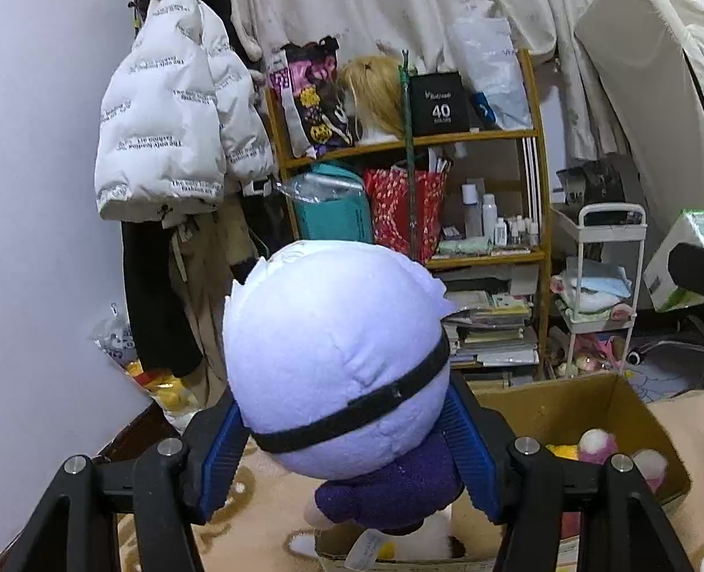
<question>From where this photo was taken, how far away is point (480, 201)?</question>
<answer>approx. 0.917 m</answer>
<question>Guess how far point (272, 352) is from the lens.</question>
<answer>approx. 0.085 m</answer>
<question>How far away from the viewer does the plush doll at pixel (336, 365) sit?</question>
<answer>approx. 0.081 m</answer>
